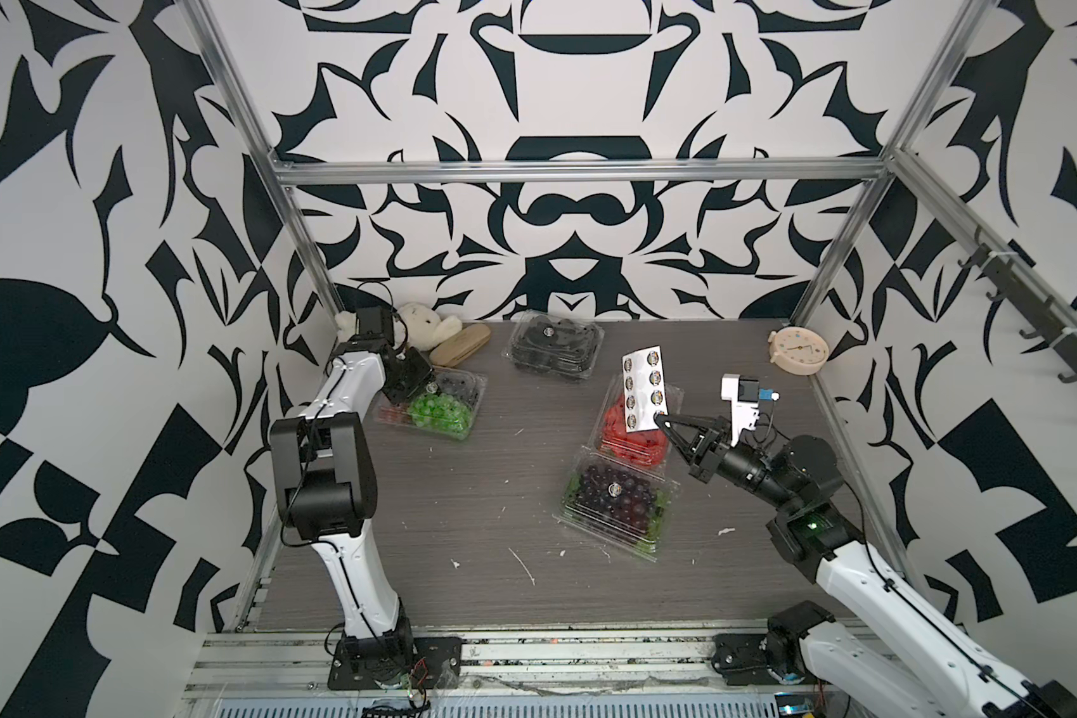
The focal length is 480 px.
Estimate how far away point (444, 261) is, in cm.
113.2
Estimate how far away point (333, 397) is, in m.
0.583
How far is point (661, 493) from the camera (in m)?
0.901
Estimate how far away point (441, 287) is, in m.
1.192
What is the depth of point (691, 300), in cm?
123.0
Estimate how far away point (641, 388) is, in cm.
71.1
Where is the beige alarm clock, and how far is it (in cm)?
(793, 350), 114.0 cm
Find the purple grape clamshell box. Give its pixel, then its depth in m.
(629, 507), 0.842 m
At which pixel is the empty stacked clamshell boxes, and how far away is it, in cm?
(542, 338), 109.0 cm
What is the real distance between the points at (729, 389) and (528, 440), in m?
0.493
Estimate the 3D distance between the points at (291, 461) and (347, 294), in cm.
77.5
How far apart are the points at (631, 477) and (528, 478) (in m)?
0.208
